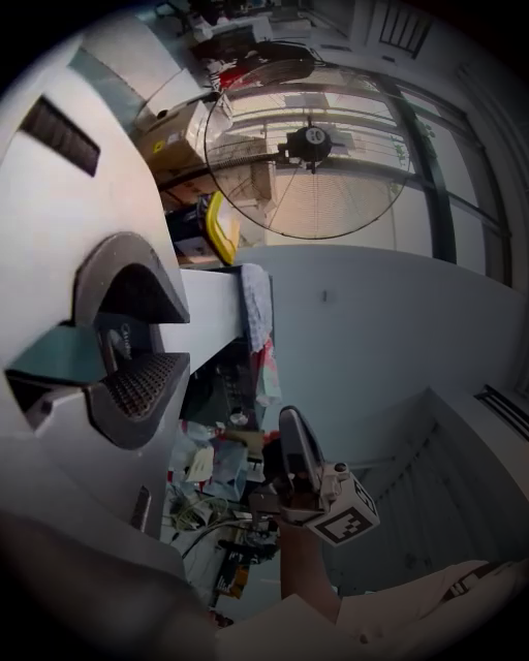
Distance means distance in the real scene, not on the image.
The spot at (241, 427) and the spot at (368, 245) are one hundred seventy centimetres apart.
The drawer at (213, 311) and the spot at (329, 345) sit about one hundred five centimetres from each other.
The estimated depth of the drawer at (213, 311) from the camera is thirty-two centimetres.
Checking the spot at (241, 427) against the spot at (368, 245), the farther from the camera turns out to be the spot at (368, 245).
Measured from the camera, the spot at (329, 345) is one hundred seventeen centimetres away.
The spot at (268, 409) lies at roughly one hundred forty-four centimetres from the camera.
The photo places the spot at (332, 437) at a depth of one hundred forty-two centimetres.
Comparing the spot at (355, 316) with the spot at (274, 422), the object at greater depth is the spot at (274, 422).
